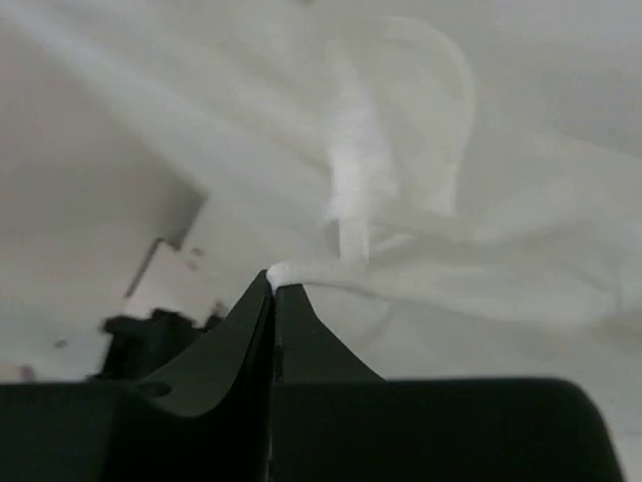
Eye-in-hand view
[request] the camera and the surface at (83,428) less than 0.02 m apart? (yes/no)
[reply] No.
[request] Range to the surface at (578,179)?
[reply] 0.375 m.
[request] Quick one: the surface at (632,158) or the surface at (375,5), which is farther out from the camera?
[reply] The surface at (375,5).
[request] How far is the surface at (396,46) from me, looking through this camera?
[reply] 0.536 m.
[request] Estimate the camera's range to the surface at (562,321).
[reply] 0.350 m.
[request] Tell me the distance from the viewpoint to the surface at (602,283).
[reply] 0.343 m.
